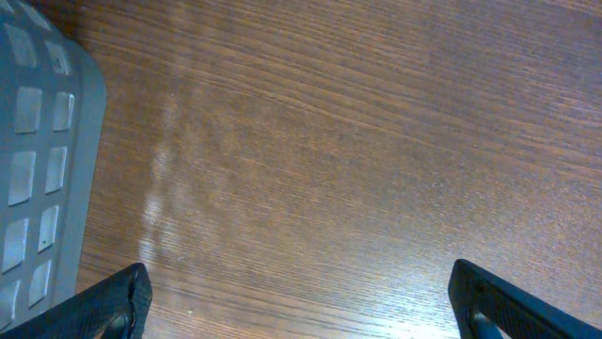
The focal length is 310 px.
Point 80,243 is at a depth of 22.9 centimeters.
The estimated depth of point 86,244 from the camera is 23.6 centimeters.
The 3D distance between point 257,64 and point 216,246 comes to 13.6 centimeters.
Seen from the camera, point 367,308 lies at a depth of 23.2 centimeters.
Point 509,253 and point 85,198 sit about 31.2 centimeters from each other.
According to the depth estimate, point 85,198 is 22.1 centimeters from the camera.
